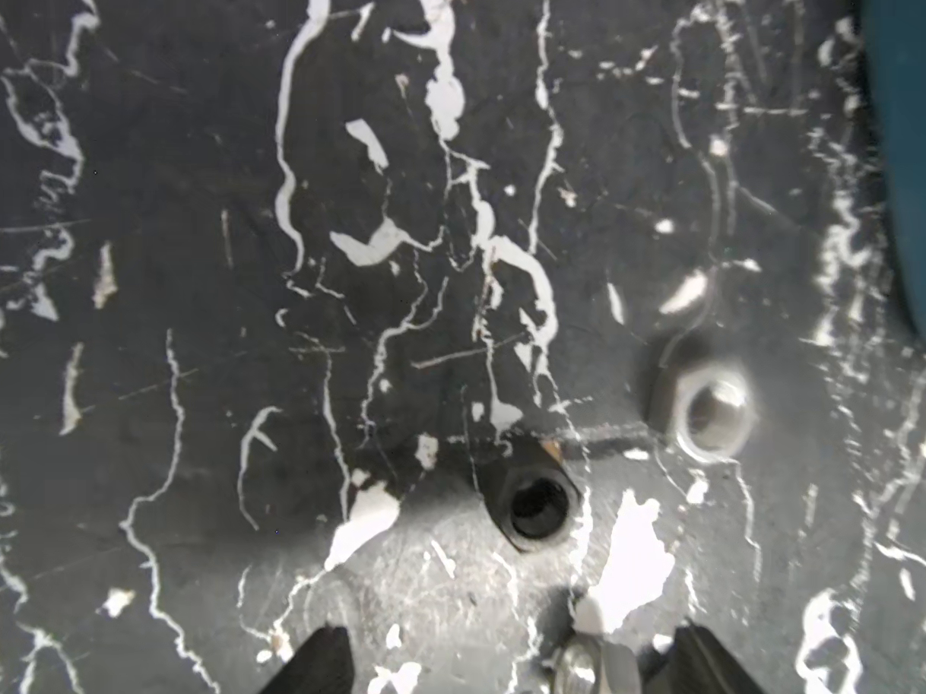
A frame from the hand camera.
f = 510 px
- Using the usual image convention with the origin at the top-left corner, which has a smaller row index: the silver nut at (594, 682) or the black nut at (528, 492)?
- the black nut
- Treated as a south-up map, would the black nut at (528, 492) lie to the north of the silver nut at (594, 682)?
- no
